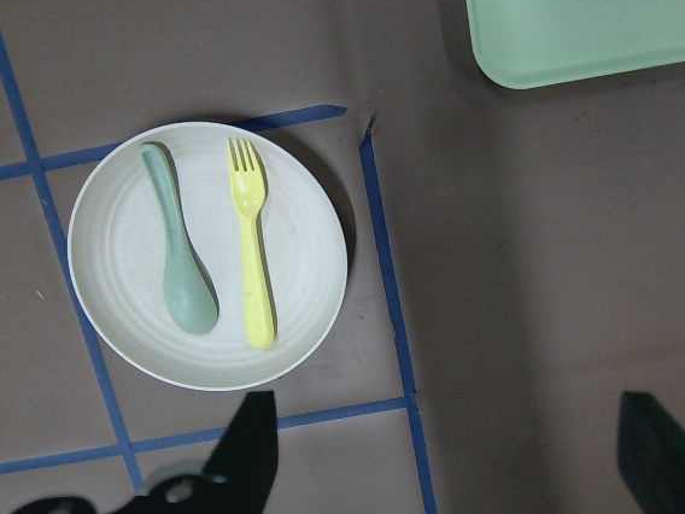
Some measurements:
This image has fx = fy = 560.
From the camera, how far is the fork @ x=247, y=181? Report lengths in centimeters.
The camera is separated from the fork @ x=247, y=181 by 40.7 centimeters.
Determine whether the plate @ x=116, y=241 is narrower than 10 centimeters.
no
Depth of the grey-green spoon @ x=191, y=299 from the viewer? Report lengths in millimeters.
Relative to the camera, the grey-green spoon @ x=191, y=299 sits at a depth of 429 millimeters.
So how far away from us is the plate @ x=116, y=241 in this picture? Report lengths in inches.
The depth of the plate @ x=116, y=241 is 16.8 inches.
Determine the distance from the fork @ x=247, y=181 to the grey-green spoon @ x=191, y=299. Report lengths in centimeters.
The direct distance between the fork @ x=247, y=181 and the grey-green spoon @ x=191, y=299 works out to 10.3 centimeters.
